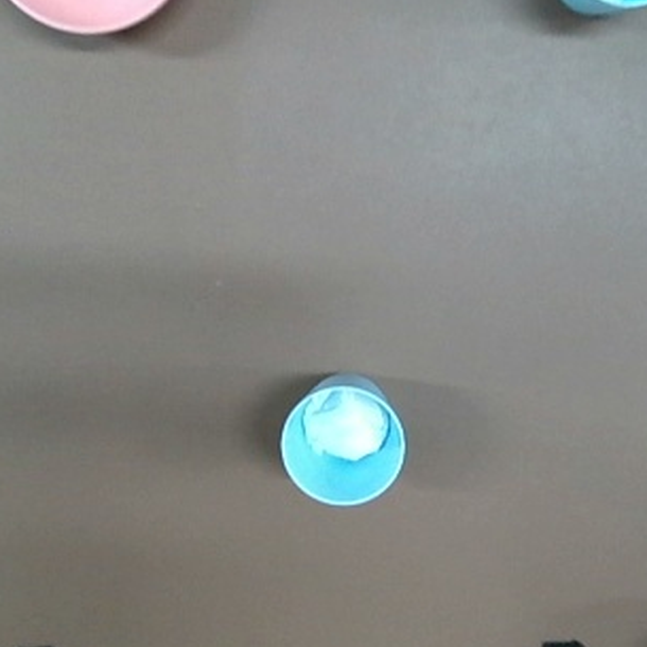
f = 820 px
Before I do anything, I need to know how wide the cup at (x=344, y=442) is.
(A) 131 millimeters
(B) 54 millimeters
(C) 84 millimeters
(C)
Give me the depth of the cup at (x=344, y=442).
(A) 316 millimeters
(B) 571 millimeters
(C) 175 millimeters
(B)
